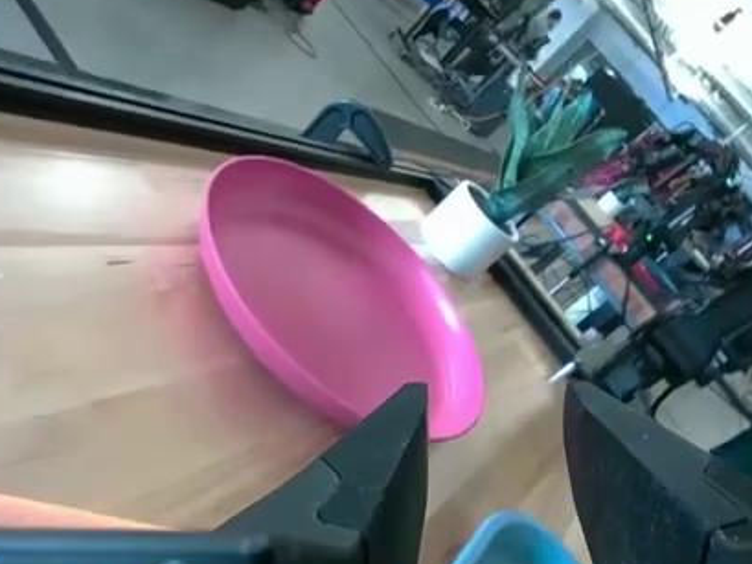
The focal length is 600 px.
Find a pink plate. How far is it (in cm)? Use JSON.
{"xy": [337, 304], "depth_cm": 44.8}
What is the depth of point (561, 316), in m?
0.861
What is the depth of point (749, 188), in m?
2.593
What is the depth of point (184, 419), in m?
0.286
